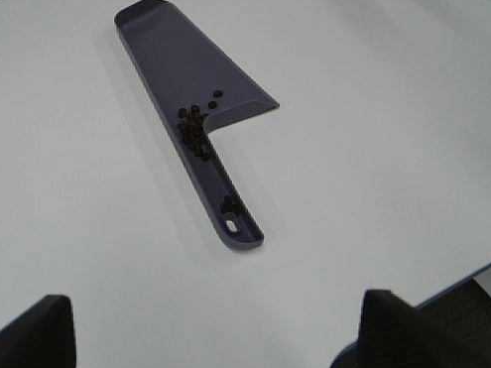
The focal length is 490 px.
**Fingertips to the dustpan at column 182, row 62: how far?**
approx. 44.7 cm

